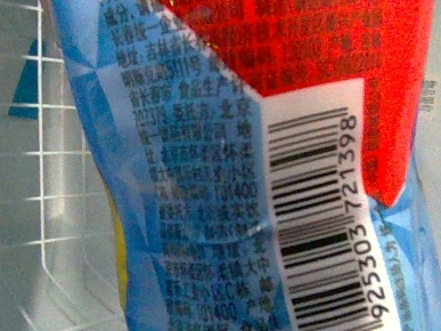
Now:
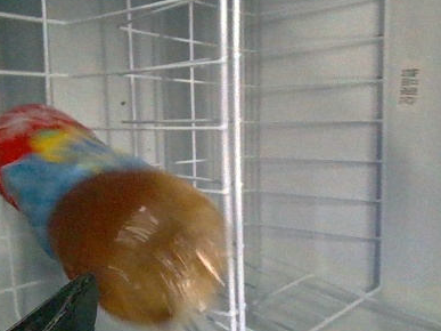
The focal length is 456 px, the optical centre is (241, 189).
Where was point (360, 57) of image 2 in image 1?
hidden
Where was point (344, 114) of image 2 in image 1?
hidden
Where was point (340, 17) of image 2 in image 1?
hidden
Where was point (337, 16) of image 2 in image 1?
hidden
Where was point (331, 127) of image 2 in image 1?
hidden
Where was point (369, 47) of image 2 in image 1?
hidden
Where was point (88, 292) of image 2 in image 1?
on the gripper
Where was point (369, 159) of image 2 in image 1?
hidden
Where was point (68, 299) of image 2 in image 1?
on the gripper
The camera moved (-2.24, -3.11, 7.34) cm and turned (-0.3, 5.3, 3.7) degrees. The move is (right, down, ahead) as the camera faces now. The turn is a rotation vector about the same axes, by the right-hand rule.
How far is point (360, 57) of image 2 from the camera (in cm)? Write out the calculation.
In image 1: hidden, so can't triangulate
Depth ≈ 44.7 cm
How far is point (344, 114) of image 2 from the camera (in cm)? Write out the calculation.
In image 1: hidden, so can't triangulate
Depth ≈ 45.9 cm
